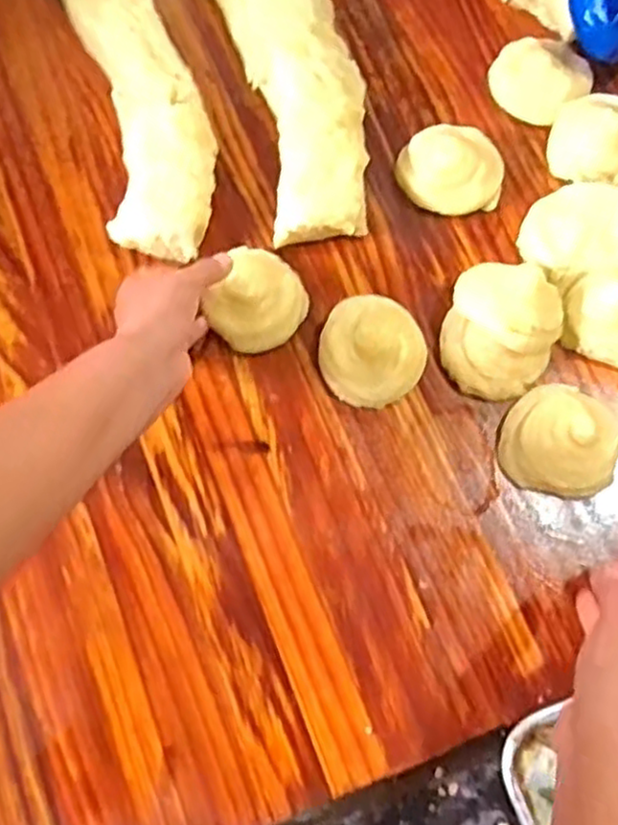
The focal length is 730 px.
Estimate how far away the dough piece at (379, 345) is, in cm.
55.8
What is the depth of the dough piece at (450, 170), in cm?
59.7
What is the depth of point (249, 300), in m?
0.550
